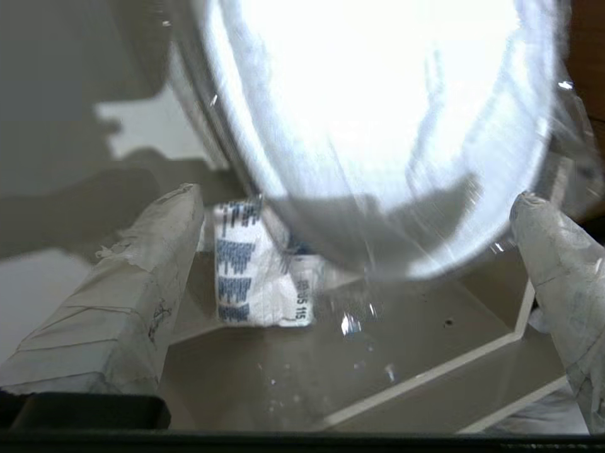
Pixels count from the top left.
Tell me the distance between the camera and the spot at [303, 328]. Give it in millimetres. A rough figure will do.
About 445 mm.
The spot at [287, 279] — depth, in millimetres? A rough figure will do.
About 354 mm.
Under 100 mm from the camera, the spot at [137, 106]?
No.
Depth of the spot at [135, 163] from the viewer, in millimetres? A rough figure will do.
About 325 mm.
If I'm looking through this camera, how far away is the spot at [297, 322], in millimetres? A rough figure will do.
About 411 mm.
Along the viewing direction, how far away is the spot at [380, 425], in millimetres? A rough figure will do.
About 346 mm.
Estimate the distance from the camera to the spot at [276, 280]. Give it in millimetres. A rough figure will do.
About 351 mm.
